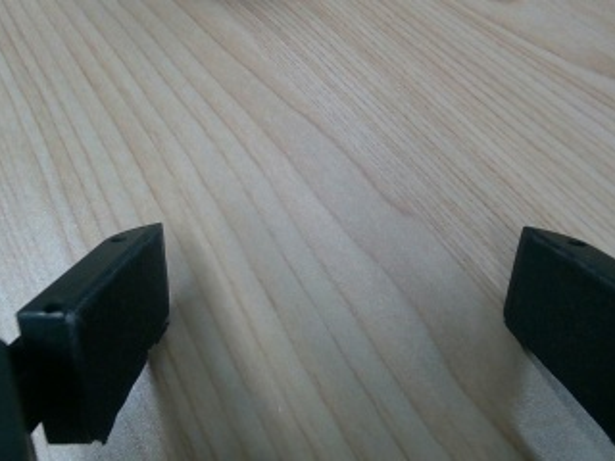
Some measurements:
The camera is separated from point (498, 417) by 9.3 centimeters.
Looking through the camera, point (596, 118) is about 13.3 centimeters away.
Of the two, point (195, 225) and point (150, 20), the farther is point (150, 20).
